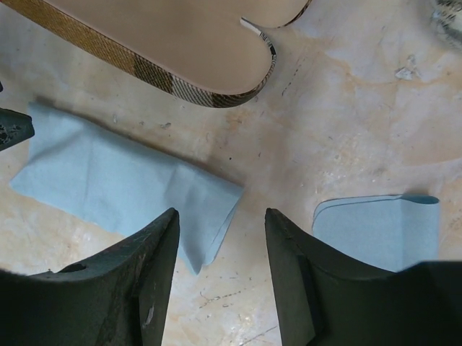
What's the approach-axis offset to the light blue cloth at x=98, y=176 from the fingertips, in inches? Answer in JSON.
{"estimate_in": 1.1}

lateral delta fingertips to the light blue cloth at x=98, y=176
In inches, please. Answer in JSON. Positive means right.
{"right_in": -3.0}

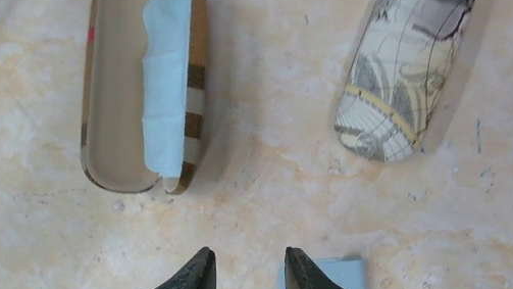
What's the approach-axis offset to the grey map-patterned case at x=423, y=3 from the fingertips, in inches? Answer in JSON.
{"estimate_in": 7.0}

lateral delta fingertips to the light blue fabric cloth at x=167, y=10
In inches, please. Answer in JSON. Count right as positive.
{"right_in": -2.6}

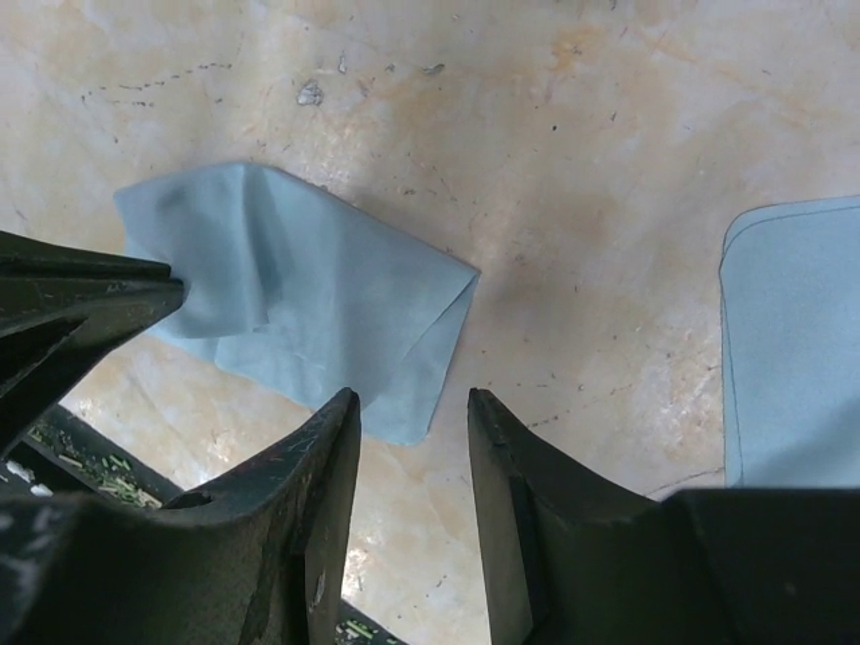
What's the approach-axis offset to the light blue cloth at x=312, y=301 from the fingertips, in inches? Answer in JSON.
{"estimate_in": 1.8}

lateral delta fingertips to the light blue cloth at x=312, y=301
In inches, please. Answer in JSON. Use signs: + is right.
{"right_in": -1.5}

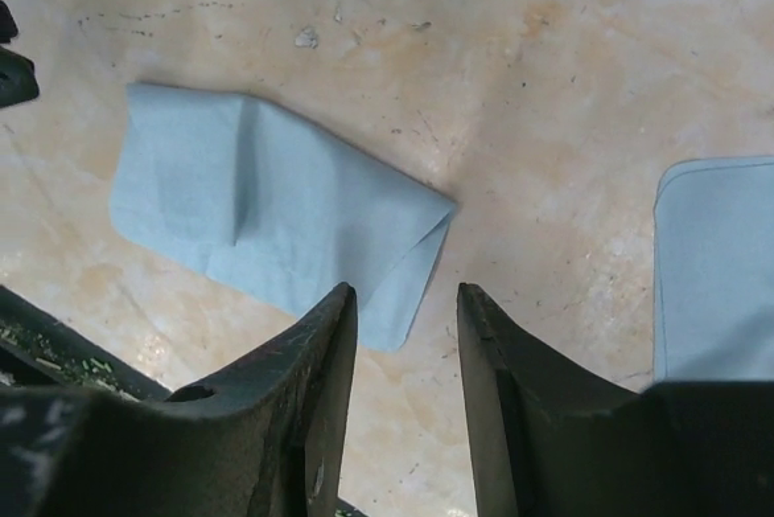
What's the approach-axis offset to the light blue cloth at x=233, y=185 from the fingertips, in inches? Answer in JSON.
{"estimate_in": 2.5}

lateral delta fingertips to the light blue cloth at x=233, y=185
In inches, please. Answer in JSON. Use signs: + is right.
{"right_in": -2.8}

